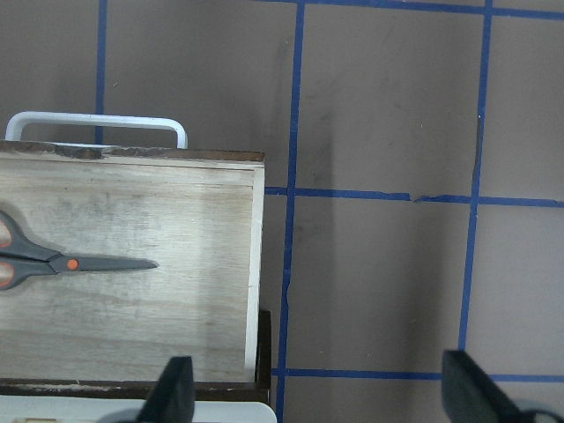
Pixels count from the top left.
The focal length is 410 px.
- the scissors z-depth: 39.8 cm
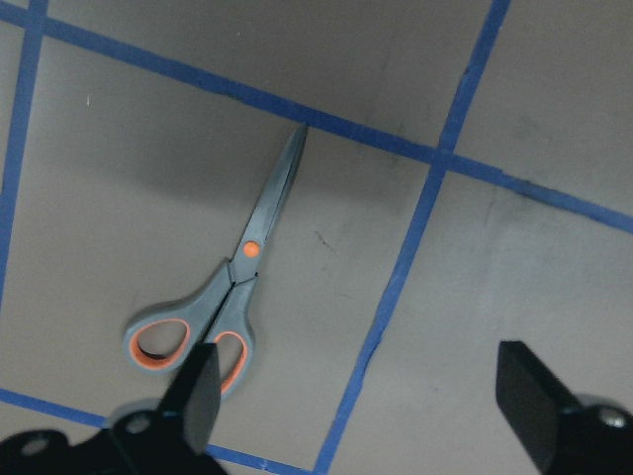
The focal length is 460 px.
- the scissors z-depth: 29.1 cm
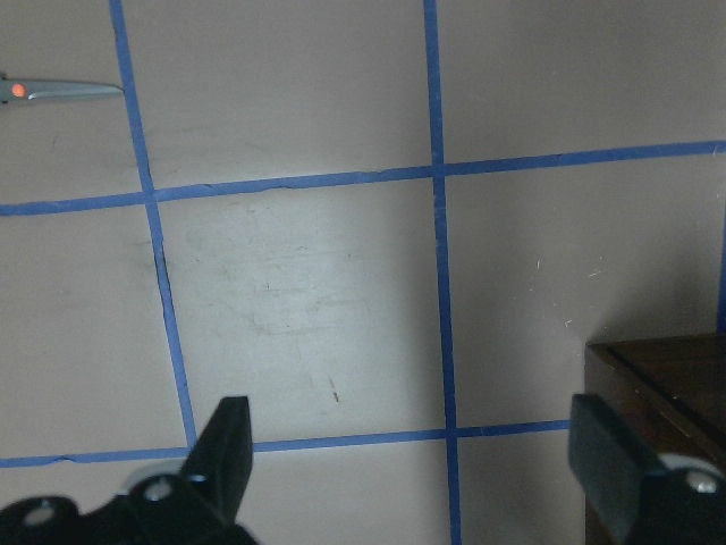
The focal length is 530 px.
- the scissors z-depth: 41.4 cm
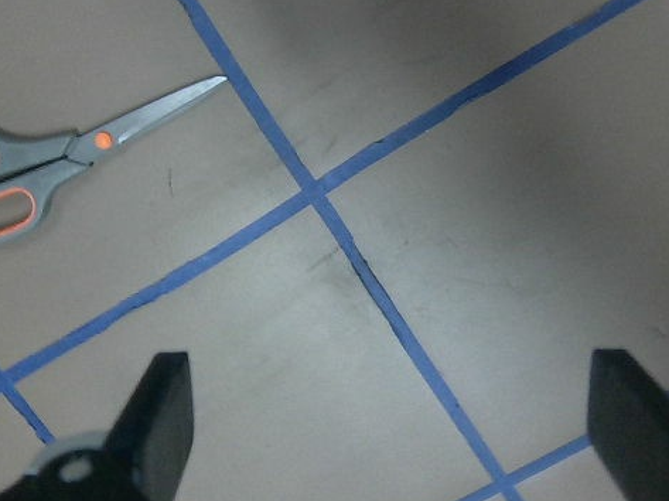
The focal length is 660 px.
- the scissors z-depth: 39.2 cm
